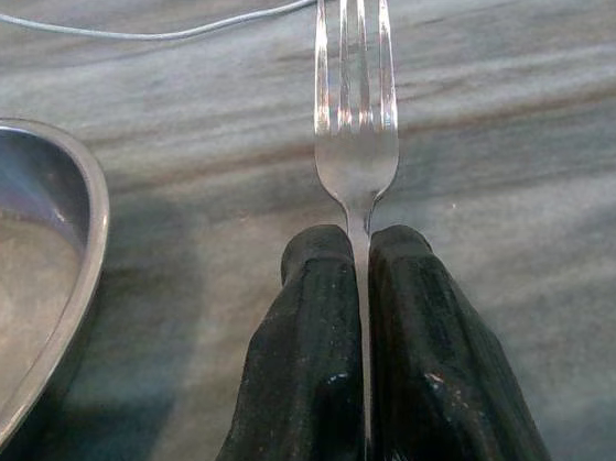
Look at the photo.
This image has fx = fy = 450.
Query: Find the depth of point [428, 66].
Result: 18.7cm
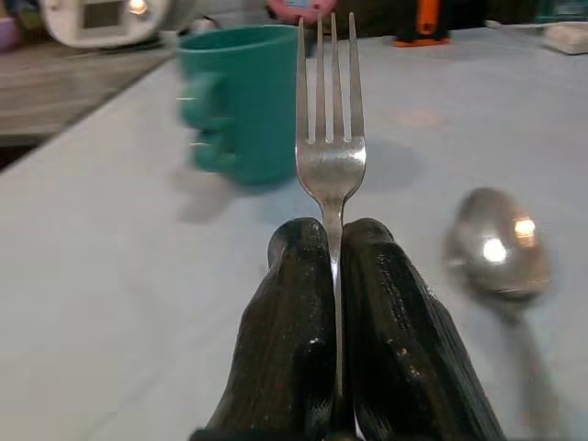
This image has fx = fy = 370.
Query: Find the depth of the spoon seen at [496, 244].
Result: 17.6cm
